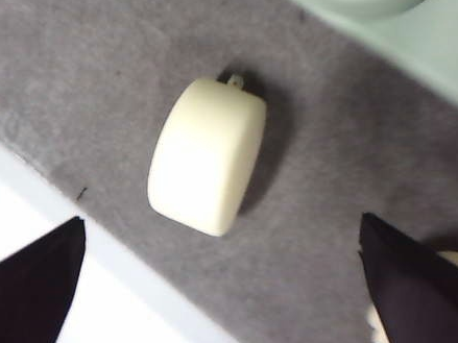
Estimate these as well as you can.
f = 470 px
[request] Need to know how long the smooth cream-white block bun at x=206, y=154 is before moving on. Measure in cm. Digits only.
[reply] 7.0
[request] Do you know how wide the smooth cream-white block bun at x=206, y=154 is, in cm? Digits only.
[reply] 4.2
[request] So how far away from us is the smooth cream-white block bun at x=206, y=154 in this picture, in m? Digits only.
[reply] 0.181
